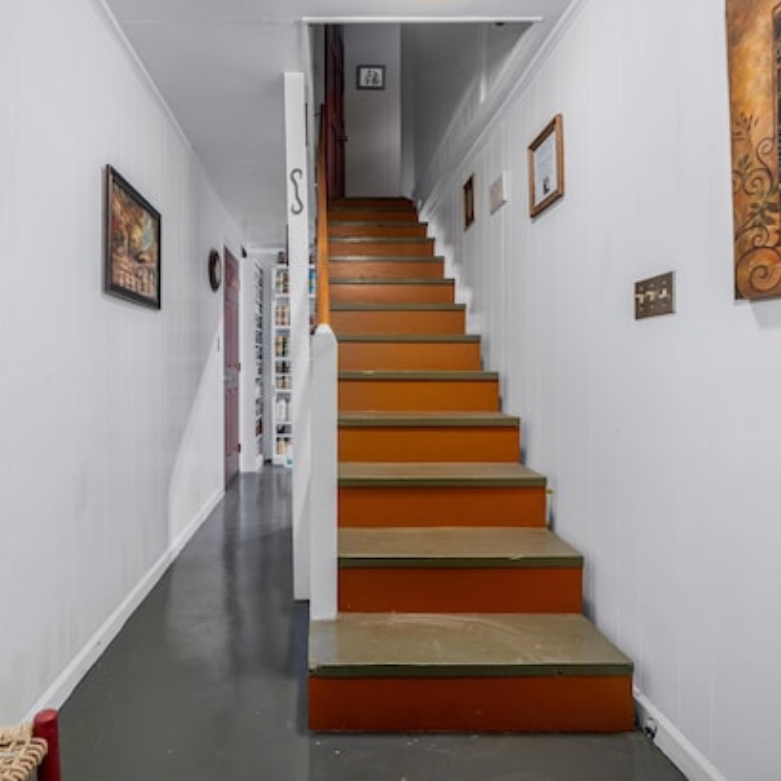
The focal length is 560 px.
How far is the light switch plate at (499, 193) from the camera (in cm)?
285.9
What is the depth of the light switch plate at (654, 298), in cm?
156.5
